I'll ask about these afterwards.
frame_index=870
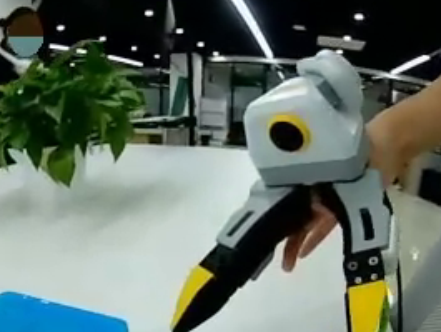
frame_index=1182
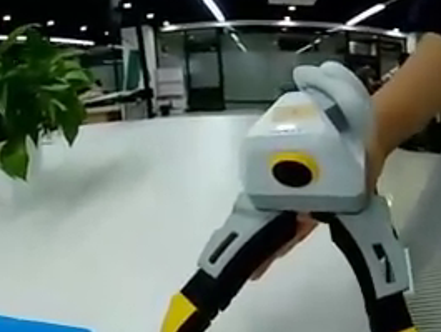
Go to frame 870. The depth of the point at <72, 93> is 58.8 centimeters.
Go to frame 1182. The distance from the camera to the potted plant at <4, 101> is 47.0 centimeters.
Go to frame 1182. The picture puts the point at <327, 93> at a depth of 19.7 centimeters.
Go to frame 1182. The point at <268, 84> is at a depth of 569.7 centimeters.
